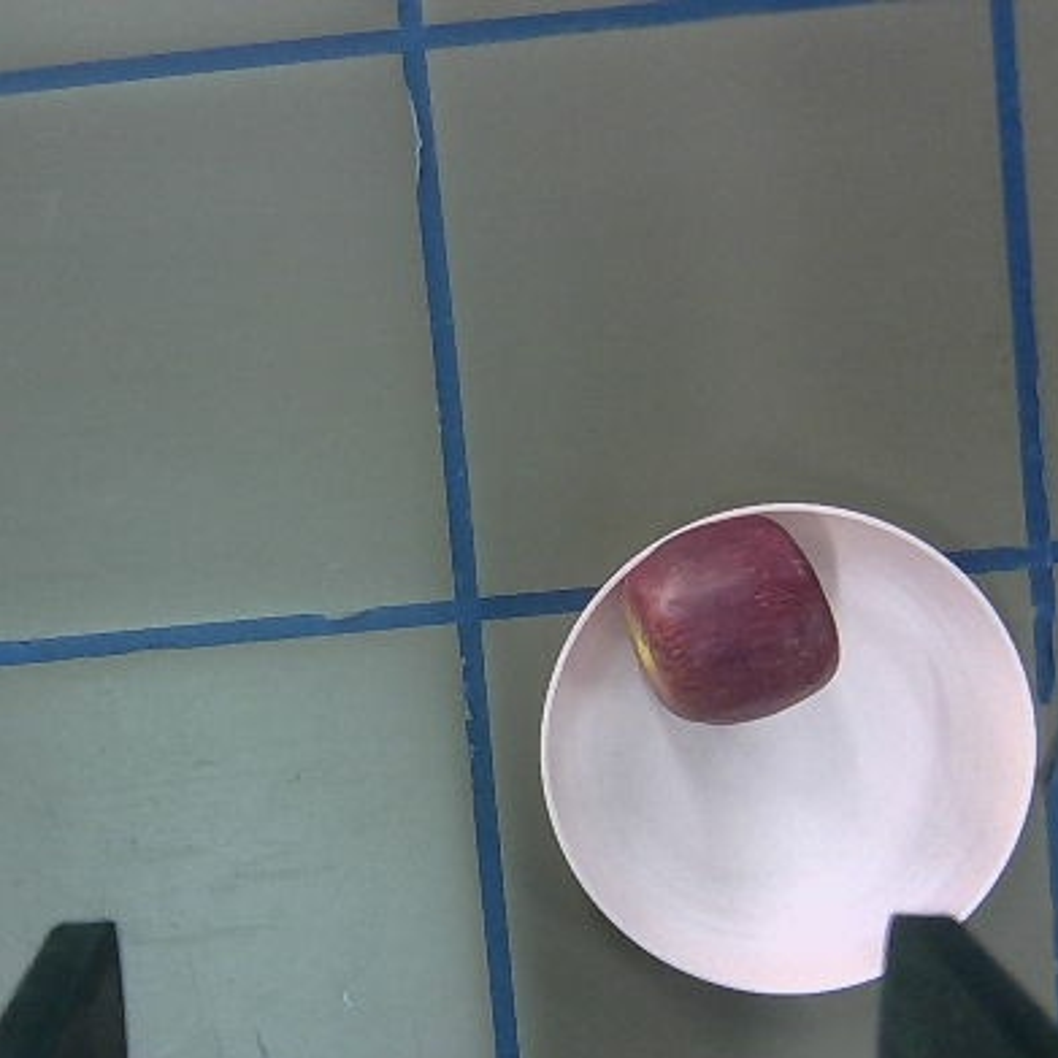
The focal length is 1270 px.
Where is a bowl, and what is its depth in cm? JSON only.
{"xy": [756, 851], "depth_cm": 52.6}
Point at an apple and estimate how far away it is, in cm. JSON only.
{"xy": [731, 629], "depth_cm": 44.9}
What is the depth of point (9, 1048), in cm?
11.5
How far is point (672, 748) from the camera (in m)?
0.524
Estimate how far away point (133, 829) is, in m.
0.535
